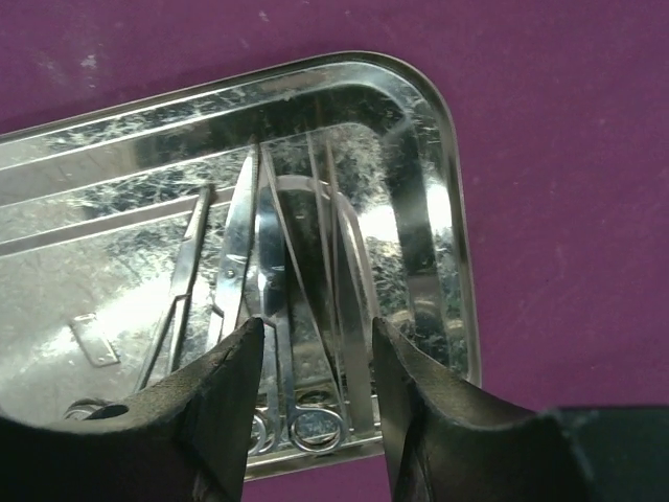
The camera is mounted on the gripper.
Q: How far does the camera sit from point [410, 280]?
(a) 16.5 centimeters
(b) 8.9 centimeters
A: (a) 16.5 centimeters
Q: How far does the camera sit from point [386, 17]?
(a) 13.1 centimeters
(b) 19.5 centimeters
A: (a) 13.1 centimeters
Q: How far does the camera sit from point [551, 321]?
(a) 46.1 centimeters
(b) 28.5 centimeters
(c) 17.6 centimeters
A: (c) 17.6 centimeters
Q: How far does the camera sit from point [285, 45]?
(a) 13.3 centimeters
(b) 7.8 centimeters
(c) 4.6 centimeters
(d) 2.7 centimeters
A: (a) 13.3 centimeters
